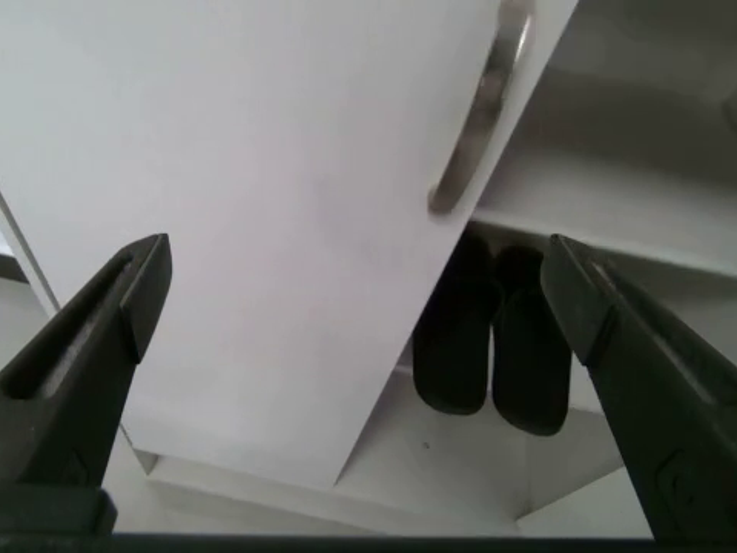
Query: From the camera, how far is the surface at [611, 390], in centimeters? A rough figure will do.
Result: approximately 10 cm
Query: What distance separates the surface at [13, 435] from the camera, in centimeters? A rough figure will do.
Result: approximately 6 cm
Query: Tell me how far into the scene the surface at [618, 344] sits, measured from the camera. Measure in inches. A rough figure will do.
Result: approximately 4 in
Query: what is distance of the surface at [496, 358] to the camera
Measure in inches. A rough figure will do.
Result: approximately 18 in
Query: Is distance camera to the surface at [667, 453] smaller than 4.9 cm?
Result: no
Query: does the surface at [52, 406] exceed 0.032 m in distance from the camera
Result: yes
